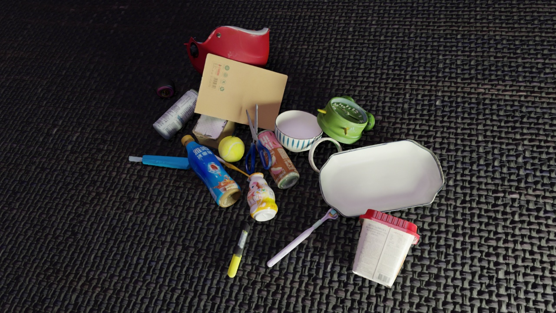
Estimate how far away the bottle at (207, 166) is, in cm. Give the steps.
Edges: (184, 136), (234, 203)
Actual size ≈ 20.3 cm
Size in pixels = sqrt((234 - 184)^2 + (203 - 136)^2) = 84 px
Focal length ≈ 400 px
Distance = focal length * actual size / size in pixels = 400 * 20.3 / 84 = 96.7 cm
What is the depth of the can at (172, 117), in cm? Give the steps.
Edges: (157, 132), (197, 93)
Actual size ≈ 15.1 cm
Size in pixels = sqrt((197 - 157)^2 + (132 - 93)^2) = 56 px
Distance = focal length * actual size / size in pixels = 400 * 15.1 / 56 = 107.9 cm
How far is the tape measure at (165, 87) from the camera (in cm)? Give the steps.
Edges: (165, 78), (165, 98)
Actual size ≈ 5.8 cm
Size in pixels = 98 - 78 = 20 px
Distance = focal length * actual size / size in pixels = 400 * 5.8 / 20 = 116.0 cm
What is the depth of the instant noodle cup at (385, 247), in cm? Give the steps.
Edges: (393, 216), (369, 279)
Actual size ≈ 13.4 cm
Size in pixels = sqrt((393 - 369)^2 + (279 - 216)^2) = 67 px
Distance = focal length * actual size / size in pixels = 400 * 13.4 / 67 = 80.0 cm
